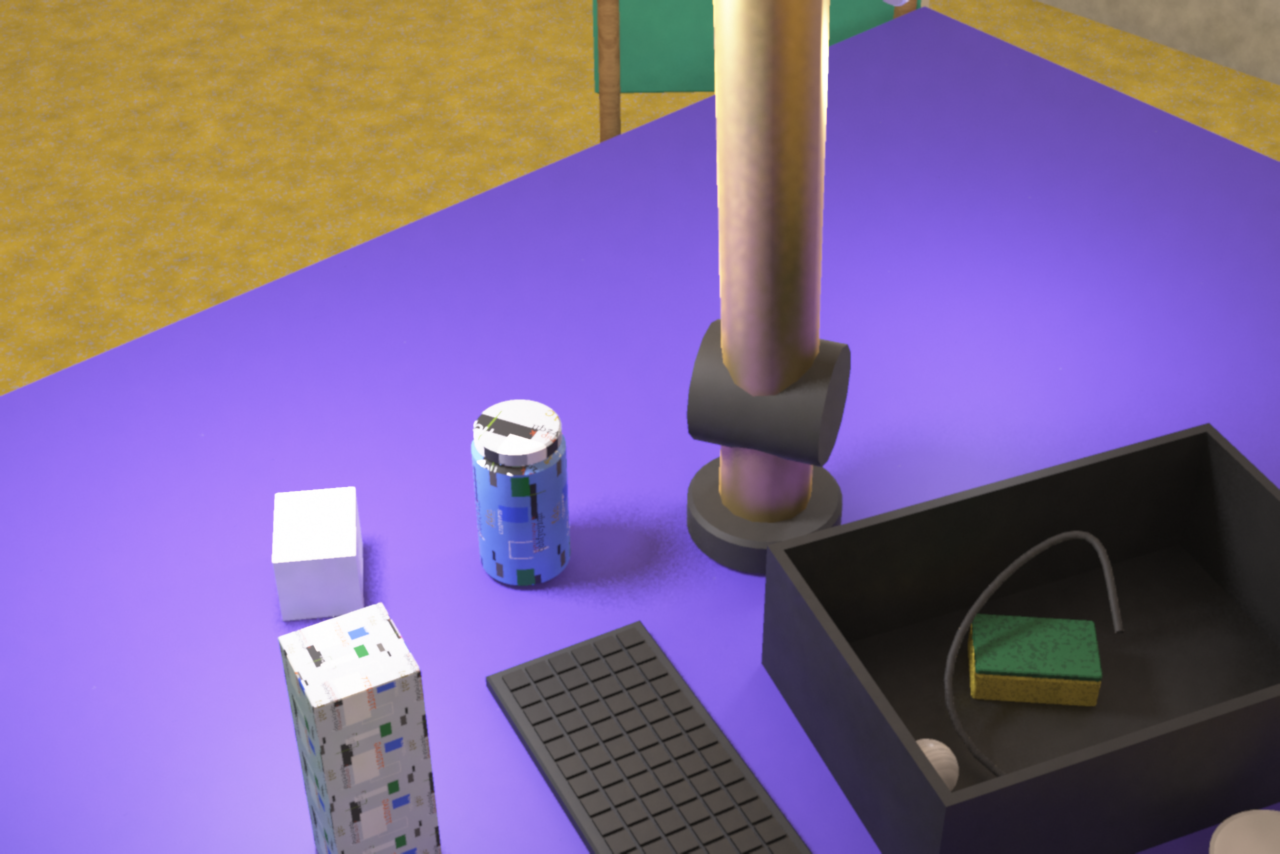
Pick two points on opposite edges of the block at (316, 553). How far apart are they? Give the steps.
Physical size ~ 6.8 cm
Edges: (273, 558), (362, 549)
Apparent size = sqrt((362 - 273)**2 + (558 - 549)**2) = 89 px
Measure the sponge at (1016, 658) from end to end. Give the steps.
Physical size ~ 9.5 cm
Edges: (969, 656), (1100, 664)
Apparent size = sqrt((1100 - 969)**2 + (664 - 656)**2) = 131 px
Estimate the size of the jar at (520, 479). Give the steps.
Physical size ~ 14.9 cm
Edges: (514, 400), (529, 584)
Apparent size = sqrt((529 - 514)**2 + (584 - 400)**2) = 185 px
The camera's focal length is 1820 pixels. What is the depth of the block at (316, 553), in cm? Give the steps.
Distance = focal length * physical size / apparent size = 1820 * 6.8 / 89 = 139.1 cm
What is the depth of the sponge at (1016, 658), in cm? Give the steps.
Distance = focal length * physical size / apparent size = 1820 * 9.5 / 131 = 132.0 cm
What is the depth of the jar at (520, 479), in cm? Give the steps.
Distance = focal length * physical size / apparent size = 1820 * 14.9 / 185 = 146.6 cm
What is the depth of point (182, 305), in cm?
315.2
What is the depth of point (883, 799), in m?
1.212
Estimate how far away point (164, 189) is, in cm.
346.1
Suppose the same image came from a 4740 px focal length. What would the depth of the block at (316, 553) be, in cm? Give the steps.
Distance = focal length * physical size / apparent size = 4740 * 6.8 / 89 = 362.2 cm
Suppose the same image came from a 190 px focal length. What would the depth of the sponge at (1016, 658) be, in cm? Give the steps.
Distance = focal length * physical size / apparent size = 190 * 9.5 / 131 = 13.8 cm
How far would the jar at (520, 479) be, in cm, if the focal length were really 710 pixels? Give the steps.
Distance = focal length * physical size / apparent size = 710 * 14.9 / 185 = 57.2 cm
